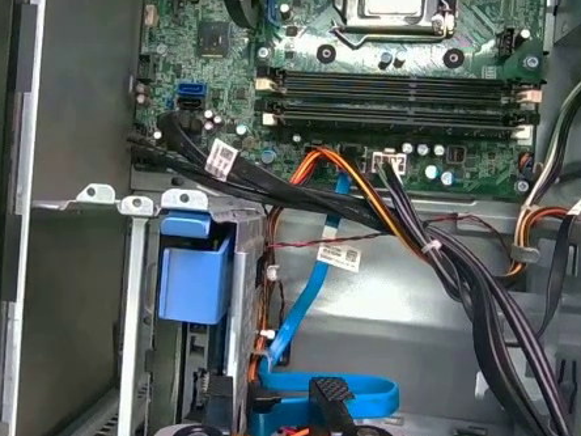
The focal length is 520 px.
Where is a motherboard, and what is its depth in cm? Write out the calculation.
Pixel: (361, 17)
Endpoints: (144, 19), (545, 41)
Size in pixels = sqrt((545 - 144)^2 + (41 - 19)^2) = 402 px
True size: about 24.7 cm
Depth = focal length * true size / size in pixels = 520 * 24.7 / 402 = 32.0 cm
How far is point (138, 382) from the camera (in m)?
0.200
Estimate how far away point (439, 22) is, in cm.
30.8
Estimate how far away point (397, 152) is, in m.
0.309
